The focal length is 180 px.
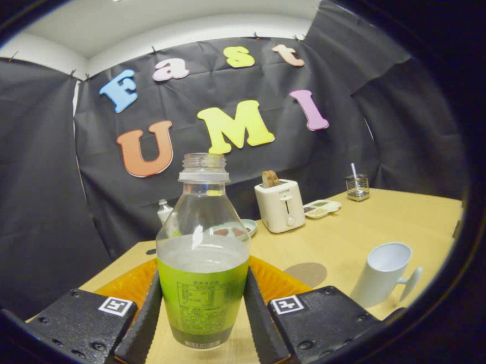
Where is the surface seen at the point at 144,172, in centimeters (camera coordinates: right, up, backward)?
(-47.1, 5.7, -77.0)

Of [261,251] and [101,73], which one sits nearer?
[261,251]

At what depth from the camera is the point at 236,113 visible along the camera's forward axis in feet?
2.84

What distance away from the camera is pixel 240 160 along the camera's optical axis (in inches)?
33.50

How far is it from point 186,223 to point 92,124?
110.2cm

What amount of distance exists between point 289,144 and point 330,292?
875mm

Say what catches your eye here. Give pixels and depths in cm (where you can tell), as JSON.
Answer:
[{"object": "orange coaster", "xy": [128, 283], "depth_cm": 7.8}, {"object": "desk", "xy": [376, 226]}, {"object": "white cup", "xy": [381, 273]}, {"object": "uncapped bottle", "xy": [202, 271], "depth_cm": 8.6}]

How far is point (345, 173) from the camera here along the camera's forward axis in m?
0.91

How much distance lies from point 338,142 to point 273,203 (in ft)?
2.28

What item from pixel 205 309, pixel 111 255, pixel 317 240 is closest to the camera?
pixel 205 309

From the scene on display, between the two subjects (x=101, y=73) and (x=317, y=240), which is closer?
(x=317, y=240)

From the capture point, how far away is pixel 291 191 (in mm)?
538

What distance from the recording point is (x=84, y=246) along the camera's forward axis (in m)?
0.53

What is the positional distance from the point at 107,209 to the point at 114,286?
0.88 meters

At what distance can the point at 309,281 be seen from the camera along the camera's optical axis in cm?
26.9

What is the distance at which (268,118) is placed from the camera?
882 millimetres

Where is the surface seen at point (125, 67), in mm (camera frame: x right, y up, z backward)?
(-744, 953, -767)

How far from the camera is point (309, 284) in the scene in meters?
0.26
